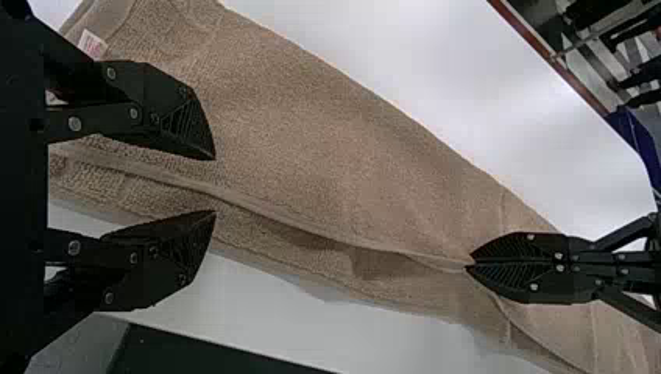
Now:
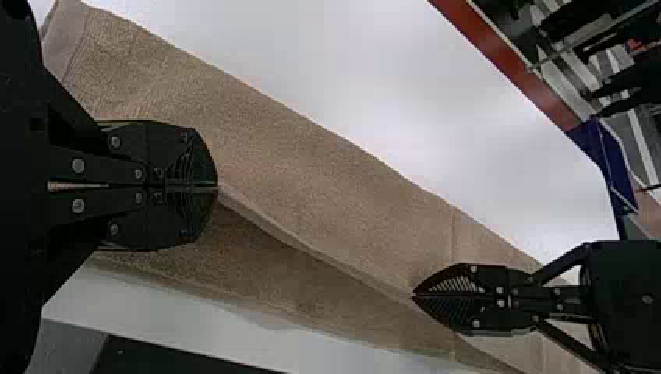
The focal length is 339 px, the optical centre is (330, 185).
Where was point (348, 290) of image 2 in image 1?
[403, 263]
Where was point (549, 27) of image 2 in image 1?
[574, 14]
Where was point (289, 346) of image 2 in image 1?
[345, 320]
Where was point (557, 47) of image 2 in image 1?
[582, 35]
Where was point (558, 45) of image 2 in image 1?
[584, 33]
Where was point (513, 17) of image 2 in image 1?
[537, 4]
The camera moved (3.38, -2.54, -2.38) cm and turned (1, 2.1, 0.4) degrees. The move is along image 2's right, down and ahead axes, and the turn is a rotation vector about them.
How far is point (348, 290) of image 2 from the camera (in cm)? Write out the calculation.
Match in image 1: (403, 263)
Lens distortion: small
With the camera's turn undone = (403, 263) rotated by (-1, -2.1, -0.4) degrees = (391, 268)
Parallax in x = 391 - 348 = 43 px
Pixels from centre = 391 - 330 = 61 px
Depth = (focal length * move right - pixels from centre * move ahead) / parallax = (339 * 3.38 - 61 * (-2.38)) / 43 = (1145.82 - (-145.18)) / 43 = 1291 / 43 = 30.0 cm
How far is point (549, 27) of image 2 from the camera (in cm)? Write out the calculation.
Match in image 1: (574, 14)
Lens distortion: small
With the camera's turn undone = (574, 14) rotated by (-1, -2.1, -0.4) degrees = (553, 24)
Parallax in x = 553 - 549 = 4 px, too small to triangulate
Depth by eye: about 413.0 cm
